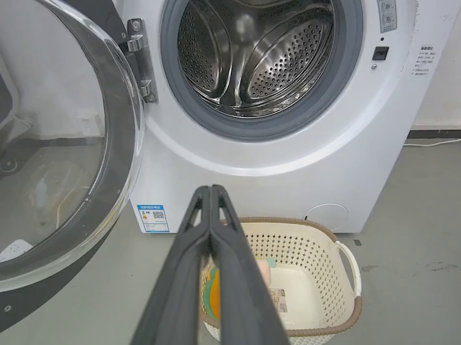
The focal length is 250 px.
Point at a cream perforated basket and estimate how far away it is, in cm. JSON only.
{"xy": [295, 241], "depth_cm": 59.1}
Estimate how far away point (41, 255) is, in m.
0.263
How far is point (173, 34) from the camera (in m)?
0.412
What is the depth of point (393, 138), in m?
0.487
